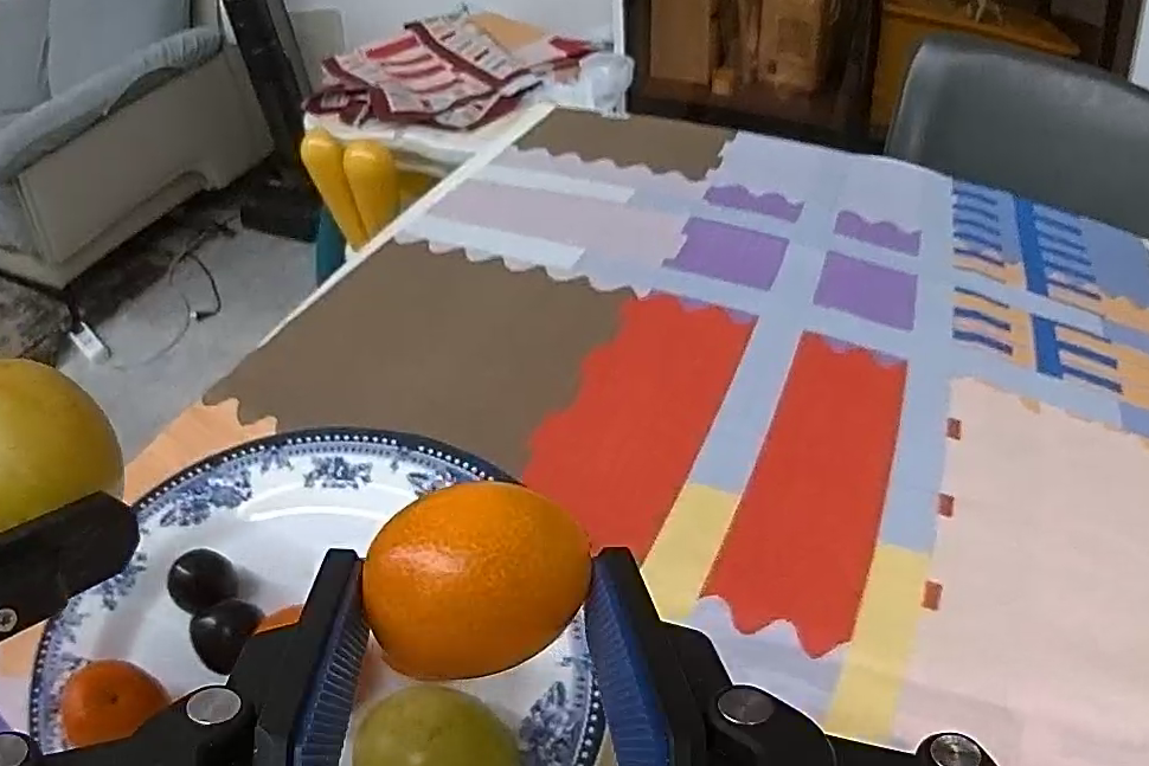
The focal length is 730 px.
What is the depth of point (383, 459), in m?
0.303
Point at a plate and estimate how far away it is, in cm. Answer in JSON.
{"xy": [277, 500], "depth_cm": 29.7}
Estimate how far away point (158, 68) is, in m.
1.602
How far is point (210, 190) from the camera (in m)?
2.181
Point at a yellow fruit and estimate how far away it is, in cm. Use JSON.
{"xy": [14, 442], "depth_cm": 12.9}
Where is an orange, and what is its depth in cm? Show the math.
Pixel: (475, 574)
Edge pixels: (361, 588), (589, 572)
Apparent span = √((589 − 361)² + (588 − 572)²) = 229 px
True span ≈ 3.5 cm
Distance from the camera = focal length × true span / apparent span = 730 × 3.5 / 229 = 11.2 cm
